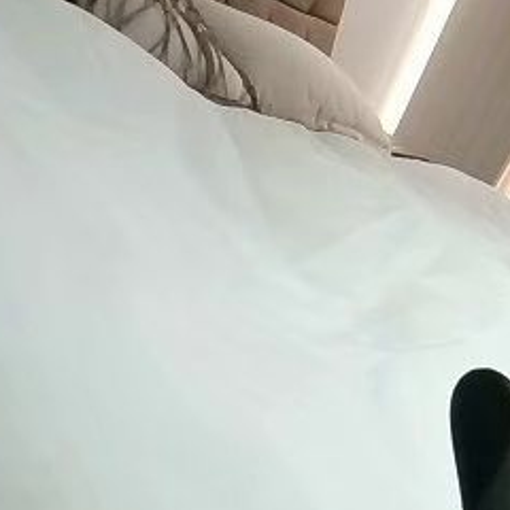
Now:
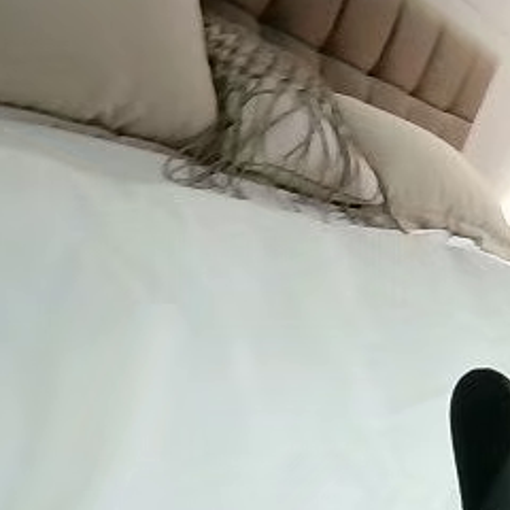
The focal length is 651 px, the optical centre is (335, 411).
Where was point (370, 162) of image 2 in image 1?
[234, 62]
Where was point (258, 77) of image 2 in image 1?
out of view
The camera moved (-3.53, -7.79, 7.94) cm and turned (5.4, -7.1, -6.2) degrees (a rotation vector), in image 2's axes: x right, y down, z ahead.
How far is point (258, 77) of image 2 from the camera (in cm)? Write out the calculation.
Match in image 1: out of view, so can't triangulate
Depth ≈ 105.3 cm
